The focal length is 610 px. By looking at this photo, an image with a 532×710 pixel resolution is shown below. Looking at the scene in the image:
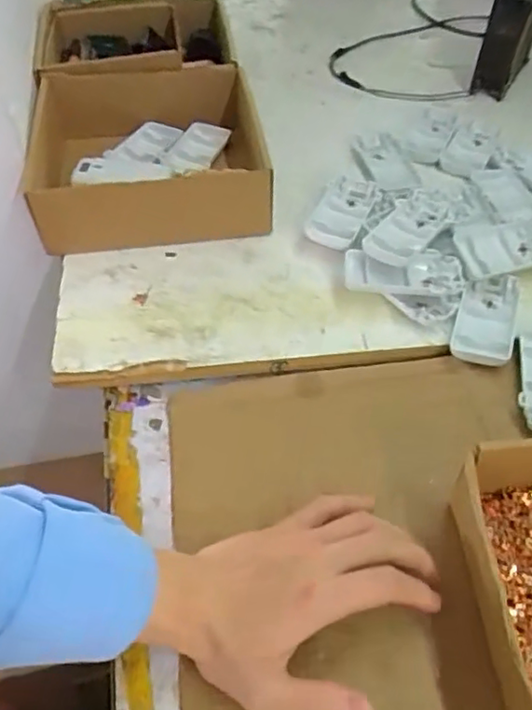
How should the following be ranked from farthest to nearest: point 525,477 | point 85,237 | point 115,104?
point 115,104, point 85,237, point 525,477

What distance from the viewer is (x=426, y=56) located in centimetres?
77.6

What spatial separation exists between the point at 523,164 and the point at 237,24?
16.98 inches

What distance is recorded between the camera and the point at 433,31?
0.820 m

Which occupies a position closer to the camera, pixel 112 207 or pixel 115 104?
pixel 112 207

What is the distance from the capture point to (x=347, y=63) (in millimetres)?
782

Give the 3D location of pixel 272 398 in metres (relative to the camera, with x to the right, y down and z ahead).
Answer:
(0.005, 0.034, 0.476)

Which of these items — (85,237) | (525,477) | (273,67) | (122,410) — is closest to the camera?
(525,477)

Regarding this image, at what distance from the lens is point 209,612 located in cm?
33.0

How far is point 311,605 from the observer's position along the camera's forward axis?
0.326m

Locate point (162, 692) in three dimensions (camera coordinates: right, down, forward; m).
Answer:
(-0.060, 0.195, 0.353)

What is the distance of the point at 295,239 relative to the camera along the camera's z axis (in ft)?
1.833

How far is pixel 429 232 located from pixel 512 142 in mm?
230

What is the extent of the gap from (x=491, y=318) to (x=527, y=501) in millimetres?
170

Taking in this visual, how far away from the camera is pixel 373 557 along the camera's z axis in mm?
345

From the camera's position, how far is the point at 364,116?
2.283 feet

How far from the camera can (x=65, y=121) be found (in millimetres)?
641

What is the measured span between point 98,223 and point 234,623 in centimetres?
34.7

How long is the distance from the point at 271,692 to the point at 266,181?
0.372m

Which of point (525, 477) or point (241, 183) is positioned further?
point (241, 183)

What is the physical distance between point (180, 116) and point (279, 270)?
224 millimetres

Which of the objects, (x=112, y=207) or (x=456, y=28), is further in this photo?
(x=456, y=28)

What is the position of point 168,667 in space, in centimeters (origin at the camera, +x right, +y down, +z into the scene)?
(-5.8, 18.5, 36.3)
